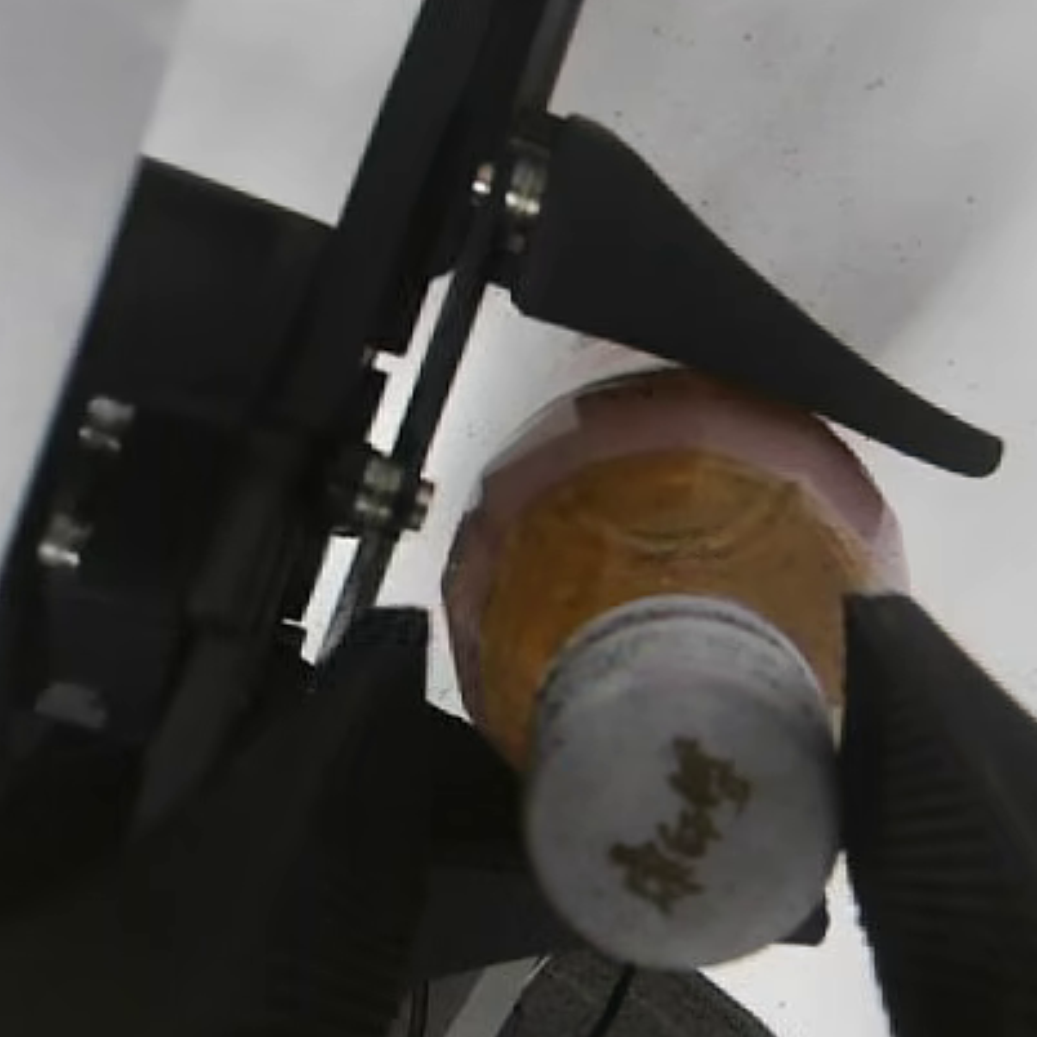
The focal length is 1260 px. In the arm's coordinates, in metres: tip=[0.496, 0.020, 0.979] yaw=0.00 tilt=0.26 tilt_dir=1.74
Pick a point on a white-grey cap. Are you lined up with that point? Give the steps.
White-grey cap: pixel (677, 806)
Going straight down, the gripper lands at: (638, 700)
Offset right in the picture: about 0.004 m
Offset up in the picture: about -0.005 m
Picture right, in the arm's axes = (cos(yaw), sin(yaw)) = (cos(0.00), sin(0.00)) = (1.000, 0.000)
Picture up, in the arm's axes = (-sin(yaw), cos(yaw)) = (0.000, 1.000)
Move = offset right * picture right + offset up * picture up = 0.004 * (1.000, 0.000) + (-0.005) * (0.000, 1.000) = (0.004, -0.005) m
Target = tip + move = (0.496, 0.020) + (0.004, -0.005) = (0.500, 0.015) m
Distance to move = sqrt(0.004^2 + (-0.005)^2) = 0.006 m
Lined up (within 0.02 m)? 0.006 < 0.02, so yes
